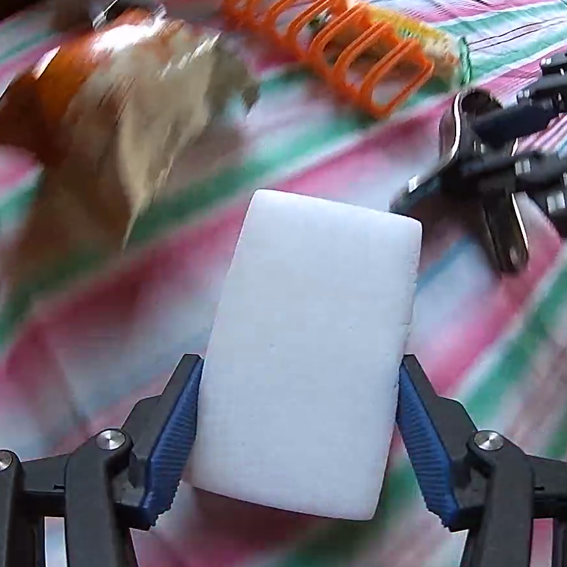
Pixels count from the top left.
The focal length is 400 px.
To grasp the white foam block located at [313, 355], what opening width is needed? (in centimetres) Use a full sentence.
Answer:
A grasp on the white foam block located at [313, 355] requires a jaw opening of about 5.6 centimetres.
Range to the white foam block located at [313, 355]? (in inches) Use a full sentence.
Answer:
The camera sees the white foam block located at [313, 355] at a depth of 4.4 inches.
